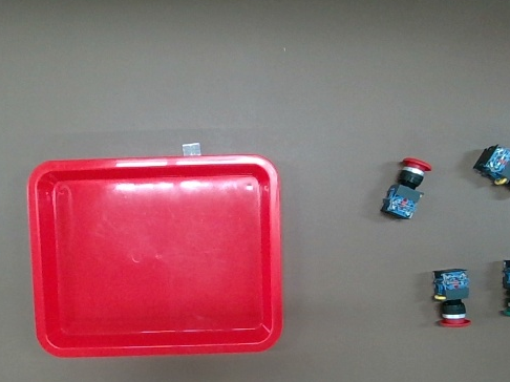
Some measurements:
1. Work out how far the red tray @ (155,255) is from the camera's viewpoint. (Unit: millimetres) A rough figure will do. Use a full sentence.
The distance from the camera to the red tray @ (155,255) is 568 mm.
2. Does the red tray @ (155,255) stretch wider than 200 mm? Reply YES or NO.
YES
